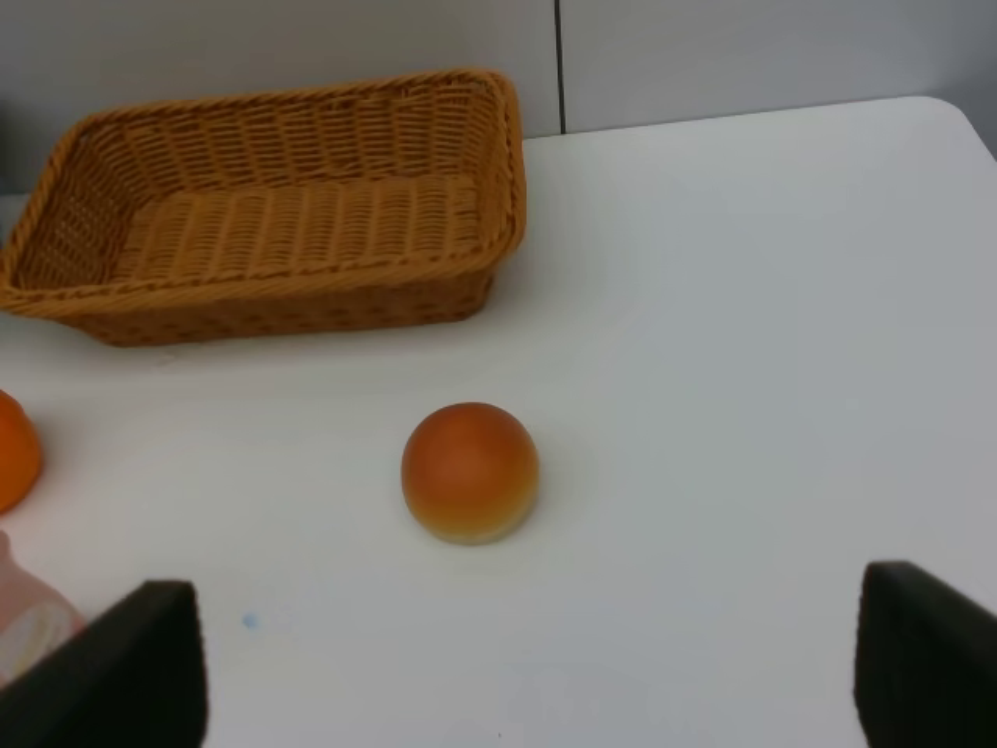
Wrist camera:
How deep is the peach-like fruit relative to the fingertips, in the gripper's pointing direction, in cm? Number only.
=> 27.0
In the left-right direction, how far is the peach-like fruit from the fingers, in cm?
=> 1.5 left
